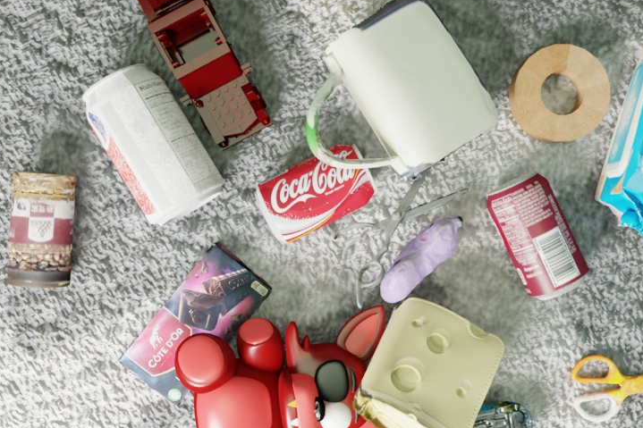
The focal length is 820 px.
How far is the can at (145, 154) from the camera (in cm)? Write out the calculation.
Edges: (109, 74), (192, 211)
Real size ≈ 14.8 cm
Apparent size = √((192 − 109)² + (211 − 74)²) = 160 px
Depth = focal length × real size / apparent size = 820 × 14.8 / 160 = 75.8 cm
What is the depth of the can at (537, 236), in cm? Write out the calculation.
Edges: (510, 184), (562, 294)
Real size ≈ 11.7 cm
Apparent size = √((562 − 510)² + (294 − 184)²) = 122 px
Depth = focal length × real size / apparent size = 820 × 11.7 / 122 = 78.6 cm
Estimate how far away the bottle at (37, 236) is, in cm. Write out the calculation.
Edges: (44, 173), (37, 287)
Real size ≈ 10.7 cm
Apparent size = √((44 − 37)² + (287 − 173)²) = 114 px
Depth = focal length × real size / apparent size = 820 × 10.7 / 114 = 77.0 cm
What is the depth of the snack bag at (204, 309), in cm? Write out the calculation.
Edges: (244, 263), (145, 382)
Real size ≈ 15.1 cm
Apparent size = √((244 − 145)² + (382 − 263)²) = 155 px
Depth = focal length × real size / apparent size = 820 × 15.1 / 155 = 79.9 cm
